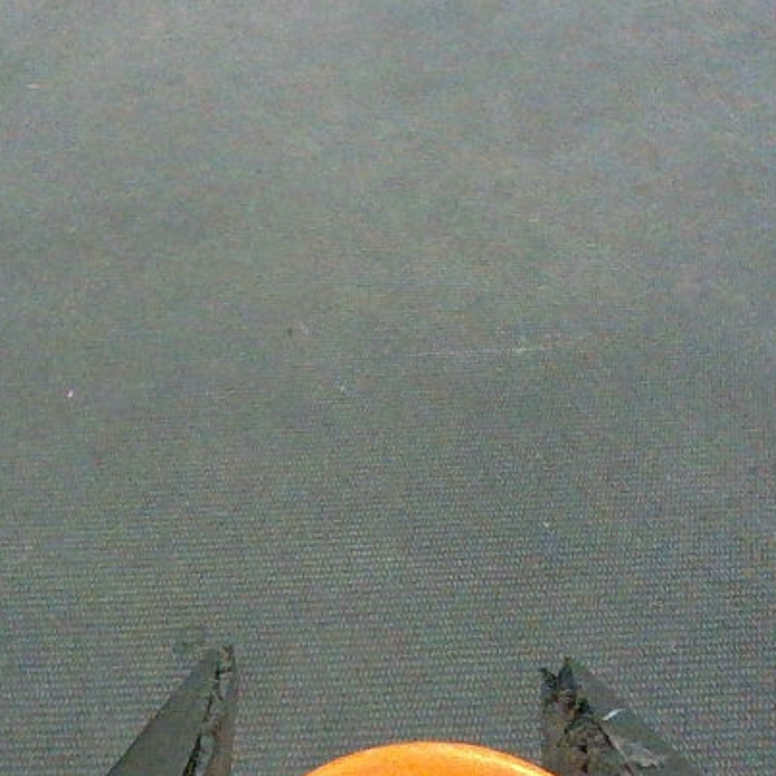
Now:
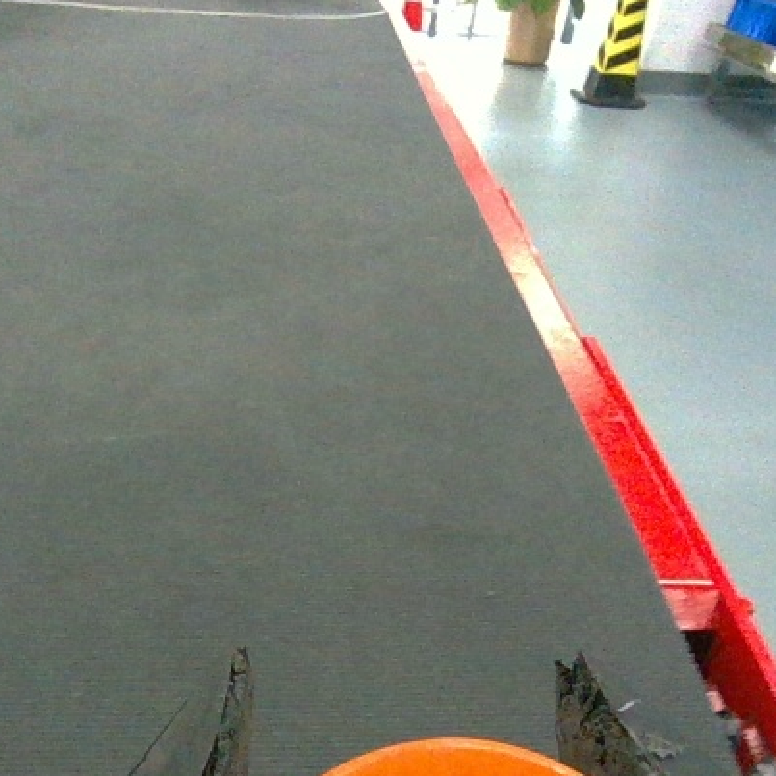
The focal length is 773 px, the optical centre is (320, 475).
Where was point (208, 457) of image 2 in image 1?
[676, 374]
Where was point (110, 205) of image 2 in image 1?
[356, 9]
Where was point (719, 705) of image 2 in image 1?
out of view
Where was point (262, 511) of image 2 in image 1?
out of view
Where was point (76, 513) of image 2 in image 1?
[531, 473]
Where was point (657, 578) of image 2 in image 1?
out of view
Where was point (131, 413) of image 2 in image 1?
[534, 310]
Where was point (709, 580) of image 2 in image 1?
out of view
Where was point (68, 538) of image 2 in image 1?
[539, 515]
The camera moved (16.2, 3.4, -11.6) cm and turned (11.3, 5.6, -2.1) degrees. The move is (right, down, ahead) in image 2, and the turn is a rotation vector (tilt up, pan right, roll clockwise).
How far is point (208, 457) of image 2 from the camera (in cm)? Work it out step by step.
In image 1: (676, 374)
Lens distortion: small
With the camera's turn undone = (676, 374) rotated by (-11.3, -5.6, 2.1) degrees = (587, 539)
Shift in x = 587 - 208 = 379 px
Pixels from centre = 587 - 320 = 267 px
Depth = (focal length * move right - pixels from centre * move ahead) / shift = (773 * 16.2 - 267 * (-11.6)) / 379 = (12522.6 - (-3097.2)) / 379 = 15619.8 / 379 = 41.2 cm
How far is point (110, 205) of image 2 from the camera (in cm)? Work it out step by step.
In image 1: (356, 9)
Lens distortion: small
With the camera's turn undone = (356, 9) rotated by (-11.3, -5.6, 2.1) degrees = (293, 197)
Shift in x = 293 - 110 = 183 px
Pixels from centre = 293 - 320 = -27 px
Depth = (focal length * move right - pixels from centre * move ahead) / shift = (773 * 16.2 - (-27) * (-11.6)) / 183 = (12522.6 - 313.2) / 183 = 12209.4 / 183 = 66.7 cm
